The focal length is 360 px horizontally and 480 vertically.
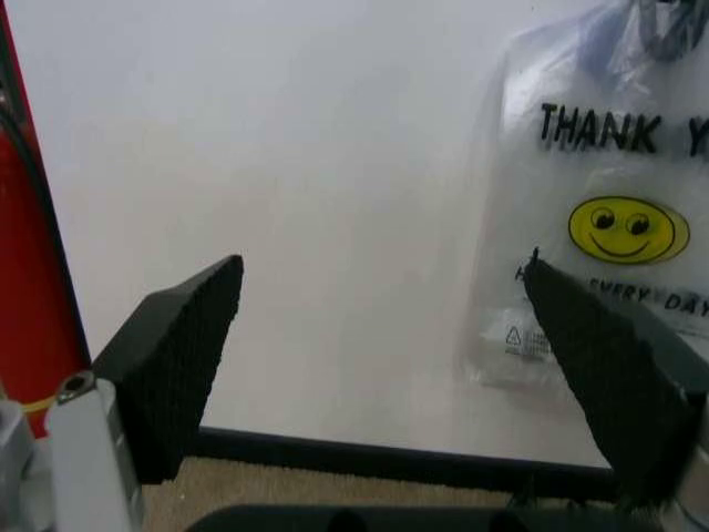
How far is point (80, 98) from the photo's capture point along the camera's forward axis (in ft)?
1.574

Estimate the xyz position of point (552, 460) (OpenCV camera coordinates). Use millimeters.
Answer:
(327, 236, 588)

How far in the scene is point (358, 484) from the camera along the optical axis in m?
0.613

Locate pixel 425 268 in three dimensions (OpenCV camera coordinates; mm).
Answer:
(103, 0, 510)

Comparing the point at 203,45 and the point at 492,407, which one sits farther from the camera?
the point at 492,407

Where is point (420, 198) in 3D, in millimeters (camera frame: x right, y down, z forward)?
(90, -70, 483)

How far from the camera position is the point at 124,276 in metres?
0.554

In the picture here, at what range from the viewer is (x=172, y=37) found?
0.448 meters

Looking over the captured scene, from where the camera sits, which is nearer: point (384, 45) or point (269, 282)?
point (384, 45)

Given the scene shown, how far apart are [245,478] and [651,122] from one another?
683mm

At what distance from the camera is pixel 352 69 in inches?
17.47

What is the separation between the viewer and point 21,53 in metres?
0.469

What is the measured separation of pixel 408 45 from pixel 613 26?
0.715 ft

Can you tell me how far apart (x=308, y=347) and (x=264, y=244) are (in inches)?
5.47

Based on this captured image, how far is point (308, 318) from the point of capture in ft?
1.799

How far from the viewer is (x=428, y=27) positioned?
42.4 centimetres

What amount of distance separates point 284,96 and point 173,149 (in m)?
0.166

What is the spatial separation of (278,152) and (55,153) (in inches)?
12.74

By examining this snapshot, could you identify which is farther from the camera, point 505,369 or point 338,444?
point 338,444

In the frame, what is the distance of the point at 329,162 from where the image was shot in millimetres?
479

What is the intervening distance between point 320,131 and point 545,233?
29.6cm
